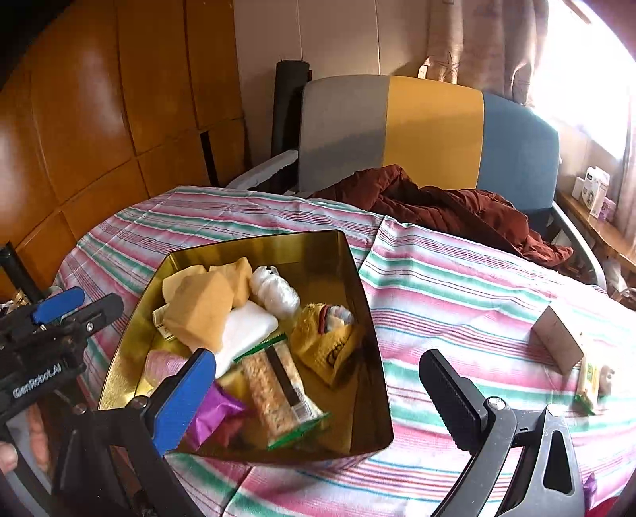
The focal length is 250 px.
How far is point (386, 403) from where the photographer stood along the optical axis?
15.9cm

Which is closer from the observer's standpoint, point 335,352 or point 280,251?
point 335,352

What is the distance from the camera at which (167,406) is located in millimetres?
63

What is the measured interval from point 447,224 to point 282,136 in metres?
0.907

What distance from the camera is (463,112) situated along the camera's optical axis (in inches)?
24.65

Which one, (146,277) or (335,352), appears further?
(146,277)

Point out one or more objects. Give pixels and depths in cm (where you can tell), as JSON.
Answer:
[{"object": "striped cloth", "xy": [457, 286], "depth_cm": 31.7}, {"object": "small cardboard box", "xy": [557, 338]}, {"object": "brown jacket", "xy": [437, 203], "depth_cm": 51.1}, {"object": "cracker bar", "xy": [274, 390], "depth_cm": 19.5}, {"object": "snack packet", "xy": [590, 378]}, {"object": "gold tin tray", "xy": [355, 280], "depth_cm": 27.0}]

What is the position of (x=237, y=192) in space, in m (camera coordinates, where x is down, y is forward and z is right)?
(-0.234, 0.612, -0.216)

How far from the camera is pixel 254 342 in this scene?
249 millimetres

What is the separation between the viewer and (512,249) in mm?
398

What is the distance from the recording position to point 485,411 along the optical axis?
5.8cm

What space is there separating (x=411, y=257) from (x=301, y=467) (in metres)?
0.323

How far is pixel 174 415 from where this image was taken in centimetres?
6.6

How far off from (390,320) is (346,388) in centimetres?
10.2

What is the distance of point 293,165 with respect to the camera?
1021 mm

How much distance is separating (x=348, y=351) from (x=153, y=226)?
23.55 inches

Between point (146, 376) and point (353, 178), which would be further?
point (353, 178)

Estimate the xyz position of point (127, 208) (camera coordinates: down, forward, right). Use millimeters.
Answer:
(-254, 661, -683)
